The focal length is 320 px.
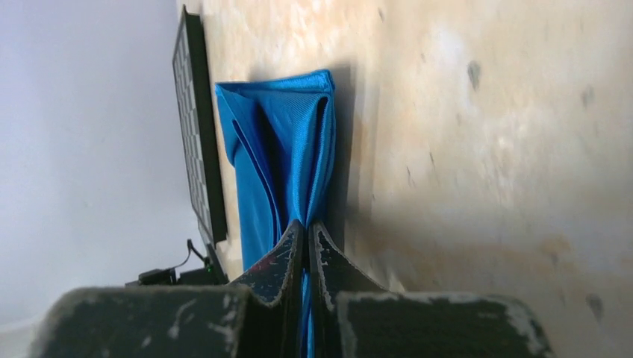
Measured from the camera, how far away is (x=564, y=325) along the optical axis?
0.224 ft

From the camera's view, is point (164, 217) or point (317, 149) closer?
point (317, 149)

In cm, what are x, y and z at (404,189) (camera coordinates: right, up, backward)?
(3.0, -0.3, -10.9)

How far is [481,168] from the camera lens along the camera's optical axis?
0.081 meters

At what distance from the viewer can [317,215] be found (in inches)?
5.53

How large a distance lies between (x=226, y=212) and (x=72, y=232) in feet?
1.712

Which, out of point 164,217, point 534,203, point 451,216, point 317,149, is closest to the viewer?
point 534,203

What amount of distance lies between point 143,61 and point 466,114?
0.774 meters

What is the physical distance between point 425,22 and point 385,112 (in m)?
0.031

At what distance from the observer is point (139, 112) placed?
0.714 meters

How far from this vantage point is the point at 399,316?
3.2 cm

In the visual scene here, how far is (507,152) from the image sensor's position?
2.94 inches

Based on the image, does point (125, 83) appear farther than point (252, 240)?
Yes

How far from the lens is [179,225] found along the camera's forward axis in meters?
0.829

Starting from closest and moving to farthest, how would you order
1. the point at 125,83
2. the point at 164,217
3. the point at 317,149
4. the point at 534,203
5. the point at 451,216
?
1. the point at 534,203
2. the point at 451,216
3. the point at 317,149
4. the point at 125,83
5. the point at 164,217

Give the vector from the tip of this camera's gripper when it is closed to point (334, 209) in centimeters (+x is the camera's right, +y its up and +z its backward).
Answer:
(1.3, 0.7, -0.7)

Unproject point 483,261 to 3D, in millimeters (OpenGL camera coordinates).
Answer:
(44, -21, -85)

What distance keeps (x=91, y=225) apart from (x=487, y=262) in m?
0.867

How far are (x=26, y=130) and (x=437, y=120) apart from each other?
0.826m

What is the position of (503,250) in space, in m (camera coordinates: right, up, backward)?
(0.046, -0.017, -0.079)

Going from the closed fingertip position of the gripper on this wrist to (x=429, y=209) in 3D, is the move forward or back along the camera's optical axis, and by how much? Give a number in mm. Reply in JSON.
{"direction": "back", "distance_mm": 49}

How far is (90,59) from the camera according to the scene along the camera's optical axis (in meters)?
0.651

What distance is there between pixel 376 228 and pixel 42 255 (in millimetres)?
872

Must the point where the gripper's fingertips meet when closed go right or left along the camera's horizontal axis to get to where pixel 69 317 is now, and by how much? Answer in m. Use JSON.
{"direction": "left", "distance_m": 0.020}

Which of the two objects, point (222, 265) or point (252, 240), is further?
point (222, 265)

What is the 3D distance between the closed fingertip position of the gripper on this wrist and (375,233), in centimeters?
3.5

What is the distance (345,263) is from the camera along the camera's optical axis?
93mm
